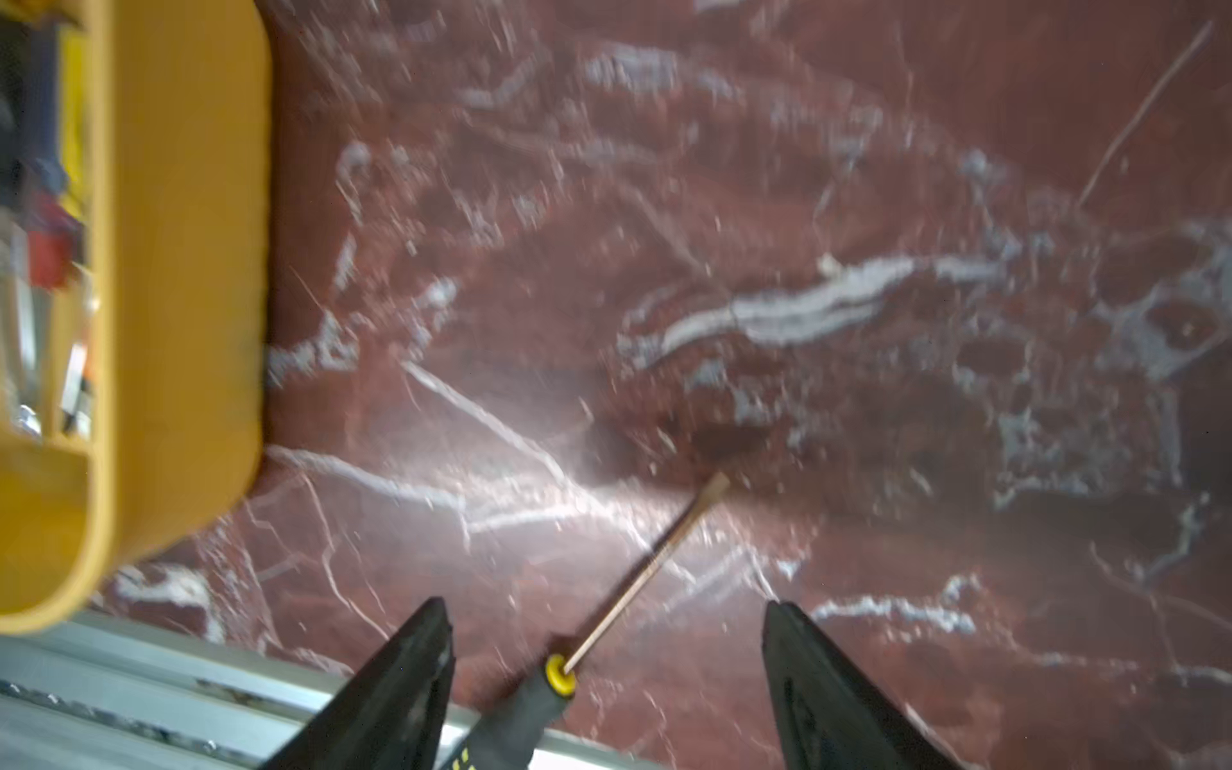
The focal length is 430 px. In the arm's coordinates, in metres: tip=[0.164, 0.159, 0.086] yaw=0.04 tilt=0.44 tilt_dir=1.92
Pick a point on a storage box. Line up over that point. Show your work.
Storage box: at (181, 267)
Going straight down, the gripper lands at: (636, 505)
Error right in the picture ≈ -0.149 m
Error up in the picture ≈ 0.082 m
Picture right, in the arm's axes = (cos(yaw), sin(yaw)) = (cos(0.04), sin(0.04)) = (0.999, 0.040)
Picture up, in the arm's axes = (-sin(yaw), cos(yaw)) = (-0.040, 0.999)
Move = error right × picture right + error up × picture up = -0.149 × (0.999, 0.040) + 0.082 × (-0.040, 0.999) = (-0.152, 0.076) m
New position = tip + move = (0.164, 0.159) + (-0.152, 0.076) = (0.012, 0.235) m
Length of the move = √((-0.152)² + 0.076²) = 0.170 m
Lined up already (within 0.02 m)? 0.170 ≥ 0.02, so no
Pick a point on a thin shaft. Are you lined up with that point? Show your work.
Thin shaft: at (640, 575)
Going straight down, the gripper lands at: (636, 505)
Error right in the picture ≈ 0.002 m
Error up in the picture ≈ -0.027 m
Picture right, in the arm's axes = (cos(yaw), sin(yaw)) = (cos(0.04), sin(0.04)) = (0.999, 0.040)
Picture up, in the arm's axes = (-sin(yaw), cos(yaw)) = (-0.040, 0.999)
Move = error right × picture right + error up × picture up = 0.002 × (0.999, 0.040) + (-0.027) × (-0.040, 0.999) = (0.003, -0.027) m
New position = tip + move = (0.164, 0.159) + (0.003, -0.027) = (0.167, 0.132) m
Length of the move = √(0.003² + (-0.027)²) = 0.027 m
Lined up (within 0.02 m)? 0.027 ≥ 0.02, so no
